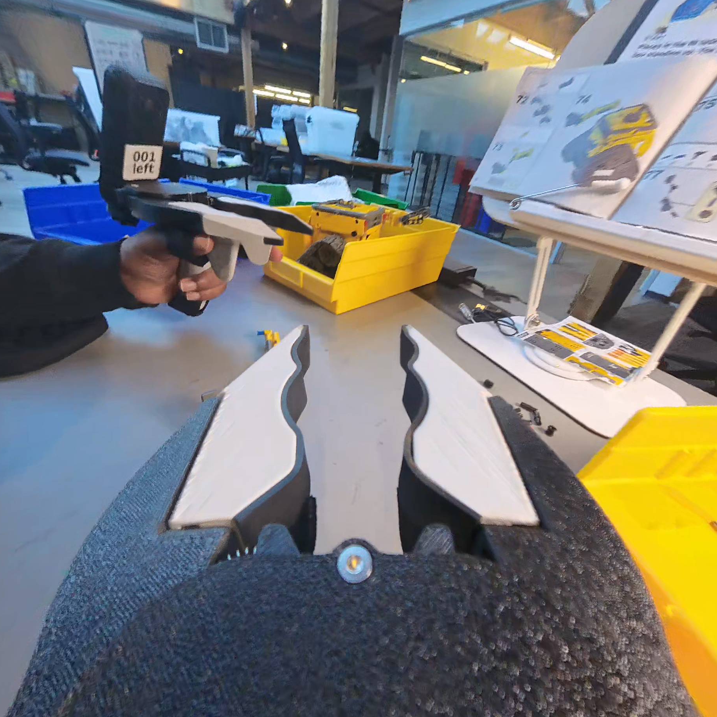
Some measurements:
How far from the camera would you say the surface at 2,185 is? 347.8 centimetres
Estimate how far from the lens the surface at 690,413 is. 16.6 centimetres
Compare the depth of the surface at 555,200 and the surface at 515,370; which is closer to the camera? the surface at 555,200
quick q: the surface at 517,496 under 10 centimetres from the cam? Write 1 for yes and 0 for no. 1
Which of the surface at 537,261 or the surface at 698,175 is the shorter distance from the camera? the surface at 698,175
